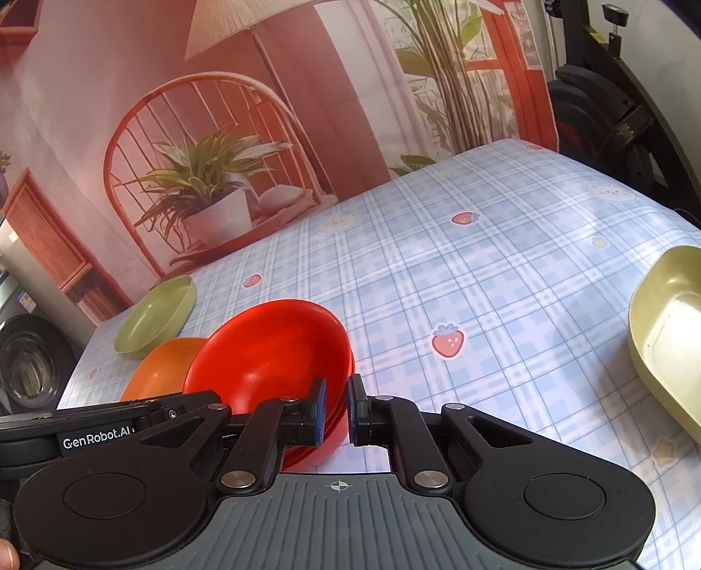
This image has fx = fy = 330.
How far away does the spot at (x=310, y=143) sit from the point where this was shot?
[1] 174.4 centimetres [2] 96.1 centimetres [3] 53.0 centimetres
3
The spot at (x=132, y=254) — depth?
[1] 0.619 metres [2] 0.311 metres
1
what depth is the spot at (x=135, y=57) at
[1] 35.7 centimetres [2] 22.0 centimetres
1
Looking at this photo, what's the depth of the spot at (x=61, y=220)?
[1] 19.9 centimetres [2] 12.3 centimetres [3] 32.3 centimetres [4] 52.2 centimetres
4
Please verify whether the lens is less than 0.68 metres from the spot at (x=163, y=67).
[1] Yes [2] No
1
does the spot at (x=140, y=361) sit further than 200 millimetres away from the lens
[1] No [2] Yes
2
